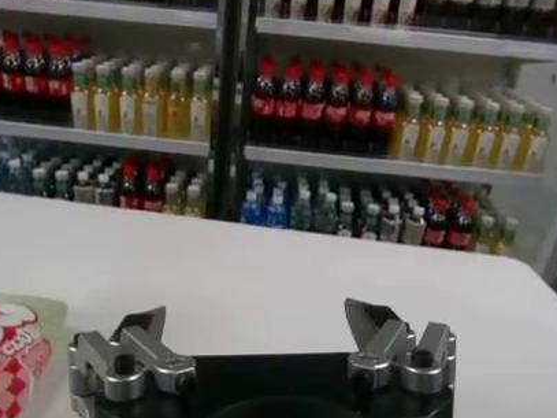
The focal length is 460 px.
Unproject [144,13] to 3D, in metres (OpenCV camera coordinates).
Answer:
(-0.377, -0.548, 1.251)

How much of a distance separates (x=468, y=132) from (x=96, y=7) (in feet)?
3.702

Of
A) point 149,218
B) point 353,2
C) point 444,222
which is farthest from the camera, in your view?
point 444,222

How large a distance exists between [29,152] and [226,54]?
0.830m

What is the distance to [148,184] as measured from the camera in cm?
141.6

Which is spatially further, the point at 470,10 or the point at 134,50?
the point at 134,50

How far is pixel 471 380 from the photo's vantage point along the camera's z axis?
42.7 centimetres

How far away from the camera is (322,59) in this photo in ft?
5.167

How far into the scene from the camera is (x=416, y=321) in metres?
0.505

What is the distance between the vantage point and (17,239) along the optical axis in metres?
0.555

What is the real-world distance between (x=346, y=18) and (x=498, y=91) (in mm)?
649

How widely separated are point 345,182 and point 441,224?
35.4 cm

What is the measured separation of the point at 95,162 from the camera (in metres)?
1.533

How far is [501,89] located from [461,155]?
16.02 inches

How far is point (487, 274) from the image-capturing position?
0.624m

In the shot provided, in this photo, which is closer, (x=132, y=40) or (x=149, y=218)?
(x=149, y=218)

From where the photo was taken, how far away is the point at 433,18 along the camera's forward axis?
129.0 cm

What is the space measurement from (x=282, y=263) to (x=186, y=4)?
39.04 inches

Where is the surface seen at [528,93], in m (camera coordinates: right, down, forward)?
(0.828, -0.381, 1.566)

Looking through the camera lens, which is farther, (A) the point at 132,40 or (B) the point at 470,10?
(A) the point at 132,40

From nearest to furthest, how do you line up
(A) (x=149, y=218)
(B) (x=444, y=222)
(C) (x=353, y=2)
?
(A) (x=149, y=218), (C) (x=353, y=2), (B) (x=444, y=222)

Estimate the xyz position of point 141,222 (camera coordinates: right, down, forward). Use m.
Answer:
(-0.198, 0.020, 0.641)

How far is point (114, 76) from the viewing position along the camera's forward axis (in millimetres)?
1369
